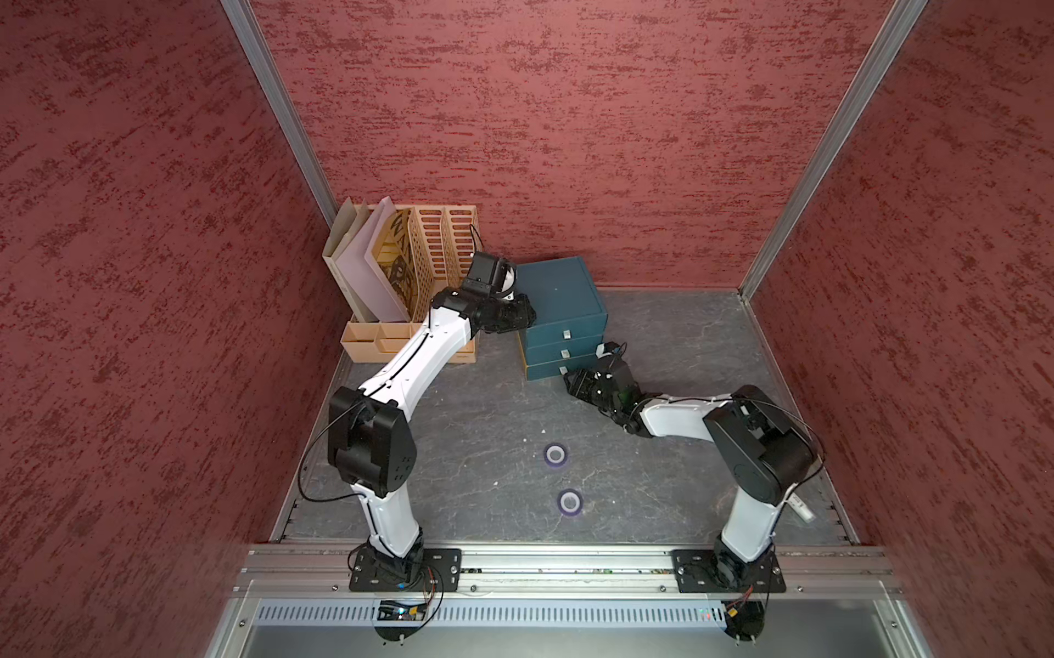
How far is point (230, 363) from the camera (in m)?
0.718
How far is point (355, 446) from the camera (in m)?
0.500
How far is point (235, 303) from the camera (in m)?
0.733
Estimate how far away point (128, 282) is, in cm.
54.1
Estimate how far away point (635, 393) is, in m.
0.776
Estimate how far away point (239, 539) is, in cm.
75.0
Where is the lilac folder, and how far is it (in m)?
(350, 260), 0.901 m
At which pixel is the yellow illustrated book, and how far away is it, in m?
(390, 254), 0.987 m
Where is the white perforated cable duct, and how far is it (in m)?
(369, 612), 0.718 m
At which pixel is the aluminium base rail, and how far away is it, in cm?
(498, 573), 76.9 cm
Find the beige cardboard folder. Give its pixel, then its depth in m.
(349, 219), 0.975 m
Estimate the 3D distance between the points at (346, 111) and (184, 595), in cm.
93.7
